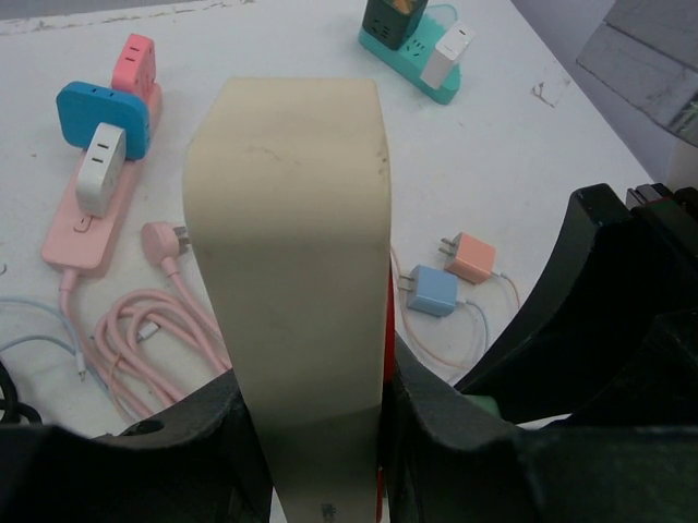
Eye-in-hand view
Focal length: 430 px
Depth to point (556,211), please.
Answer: About 54.7 centimeters from the camera.
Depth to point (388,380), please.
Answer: About 10.1 centimeters from the camera.
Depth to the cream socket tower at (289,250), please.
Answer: About 6.1 centimeters from the camera.
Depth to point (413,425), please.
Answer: About 7.1 centimeters from the camera.
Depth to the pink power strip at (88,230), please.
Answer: About 34.2 centimeters from the camera.
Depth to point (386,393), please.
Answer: About 10.3 centimeters from the camera.
